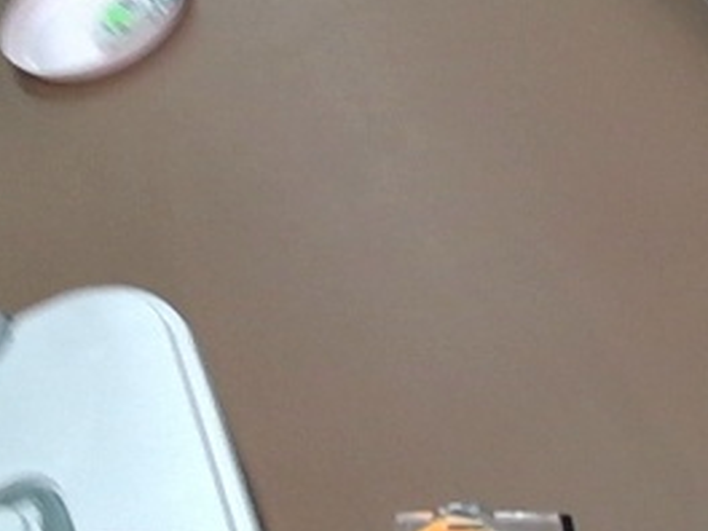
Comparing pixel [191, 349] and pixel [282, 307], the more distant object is pixel [282, 307].
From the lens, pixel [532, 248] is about 27.1 inches away.
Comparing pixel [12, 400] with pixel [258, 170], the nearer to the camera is pixel [12, 400].
